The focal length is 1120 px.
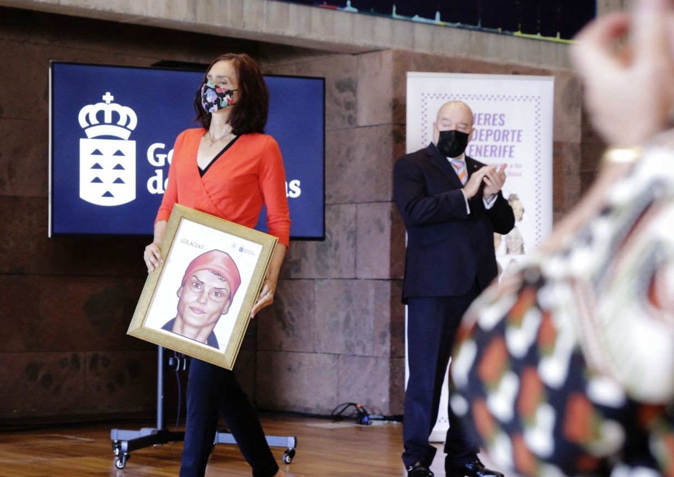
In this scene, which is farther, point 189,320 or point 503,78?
point 503,78

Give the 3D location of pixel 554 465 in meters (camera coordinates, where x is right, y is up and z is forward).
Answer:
(0.13, -0.13, 0.67)

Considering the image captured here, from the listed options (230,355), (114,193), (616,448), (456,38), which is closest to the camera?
(616,448)

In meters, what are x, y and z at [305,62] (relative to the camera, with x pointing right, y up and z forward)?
(-0.20, 1.14, 7.28)

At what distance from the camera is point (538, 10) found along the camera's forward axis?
744 centimetres

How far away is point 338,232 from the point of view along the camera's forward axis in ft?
23.3

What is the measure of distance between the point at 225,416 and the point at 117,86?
2.97 meters

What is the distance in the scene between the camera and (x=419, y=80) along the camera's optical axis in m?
6.10

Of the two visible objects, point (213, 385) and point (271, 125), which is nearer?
point (213, 385)

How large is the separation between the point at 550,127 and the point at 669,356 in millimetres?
5895

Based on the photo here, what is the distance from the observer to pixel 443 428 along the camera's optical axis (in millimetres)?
6077

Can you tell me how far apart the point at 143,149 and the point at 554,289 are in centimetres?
551

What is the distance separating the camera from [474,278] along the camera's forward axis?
4437 millimetres

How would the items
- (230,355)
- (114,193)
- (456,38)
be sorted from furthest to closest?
(456,38) → (114,193) → (230,355)

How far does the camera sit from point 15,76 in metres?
6.59

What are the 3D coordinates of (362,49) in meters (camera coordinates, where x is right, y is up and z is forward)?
(0.15, 1.16, 6.92)

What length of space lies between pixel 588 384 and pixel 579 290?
53mm

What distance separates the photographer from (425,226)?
4.53 meters

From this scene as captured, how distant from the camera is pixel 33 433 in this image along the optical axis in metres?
6.10

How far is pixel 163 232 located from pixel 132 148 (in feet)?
8.83

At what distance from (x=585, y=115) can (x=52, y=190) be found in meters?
4.05

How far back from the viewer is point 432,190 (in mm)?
4565

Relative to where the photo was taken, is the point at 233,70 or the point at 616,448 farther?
the point at 233,70
